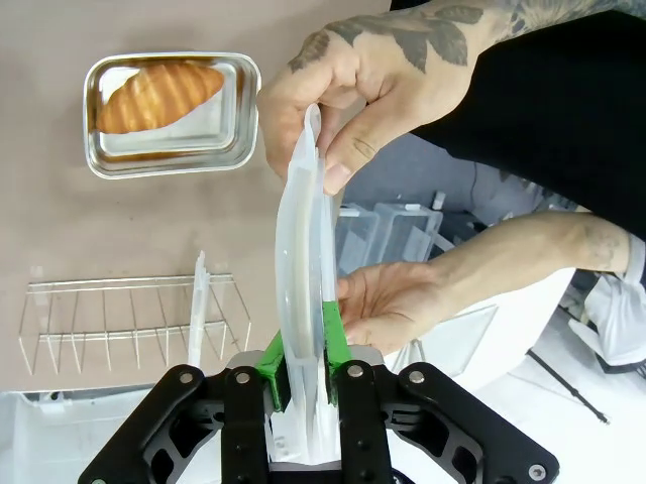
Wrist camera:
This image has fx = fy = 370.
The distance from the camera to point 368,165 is 167.0 cm.
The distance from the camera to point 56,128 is 31.4 cm.
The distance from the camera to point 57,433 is 120.8 cm.
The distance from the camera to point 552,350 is 300.3 cm.
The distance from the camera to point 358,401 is 9.4 cm.
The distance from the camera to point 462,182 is 202.1 cm.
